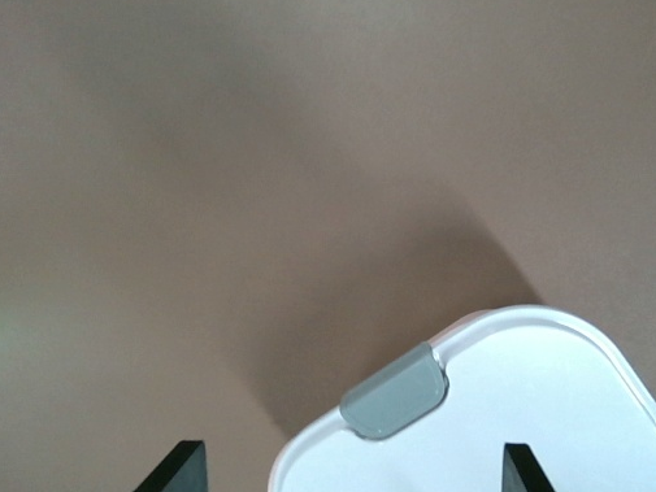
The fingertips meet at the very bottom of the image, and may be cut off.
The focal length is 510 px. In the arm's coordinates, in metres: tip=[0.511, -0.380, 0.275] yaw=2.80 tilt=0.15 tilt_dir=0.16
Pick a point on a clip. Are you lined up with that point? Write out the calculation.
Clip: pixel (395, 391)
Going straight down, the gripper lands at: (415, 301)
Gap right in the image ≈ 0.001 m
Gap up in the image ≈ -0.020 m
Image right, in the arm's axes = (cos(yaw), sin(yaw)) = (cos(2.80), sin(2.80)) = (-0.942, 0.335)
Image up, in the arm's axes = (-sin(yaw), cos(yaw)) = (-0.335, -0.942)
Move = gap right × image right + gap up × image up = 0.001 × (-0.942, 0.335) + (-0.020) × (-0.335, -0.942) = (0.006, 0.019) m
Goal = tip + move = (0.511, -0.380) + (0.006, 0.019) = (0.517, -0.361) m
Distance to move = √(0.006² + 0.019²) = 0.01992 m
Lined up (within 0.02 m)? 0.01992 < 0.02, so yes
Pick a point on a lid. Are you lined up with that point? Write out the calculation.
Lid: pixel (552, 405)
Going straight down, the gripper lands at: (415, 301)
Gap right in the image ≈ 0.089 m
Gap up in the image ≈ -0.029 m
Image right, in the arm's axes = (cos(yaw), sin(yaw)) = (cos(2.80), sin(2.80)) = (-0.942, 0.335)
Image up, in the arm's axes = (-sin(yaw), cos(yaw)) = (-0.335, -0.942)
Move = gap right × image right + gap up × image up = 0.089 × (-0.942, 0.335) + (-0.029) × (-0.335, -0.942) = (-0.074, 0.057) m
Goal = tip + move = (0.511, -0.380) + (-0.074, 0.057) = (0.437, -0.323) m
Distance to move = √((-0.074)² + 0.057²) = 0.093 m
Lined up (within 0.02 m)? 0.093 ≥ 0.02, so no
